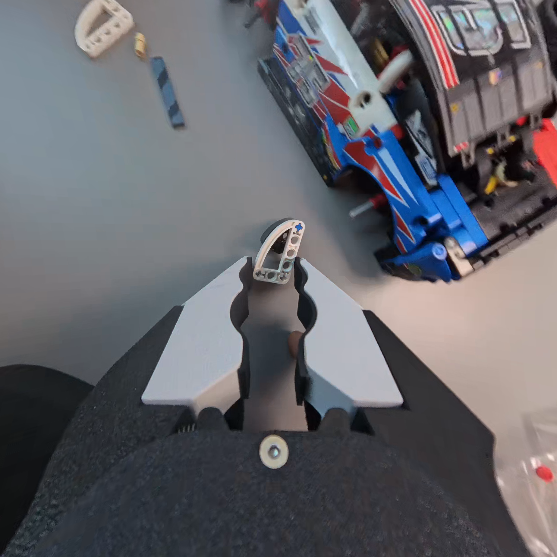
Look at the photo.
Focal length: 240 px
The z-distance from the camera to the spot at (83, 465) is 4.9 cm.
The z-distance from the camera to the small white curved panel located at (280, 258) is 15.8 cm.
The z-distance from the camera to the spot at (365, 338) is 8.1 cm.
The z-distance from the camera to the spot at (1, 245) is 13.5 cm.
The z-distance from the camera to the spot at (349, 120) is 13.9 cm.
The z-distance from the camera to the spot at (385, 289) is 16.7 cm.
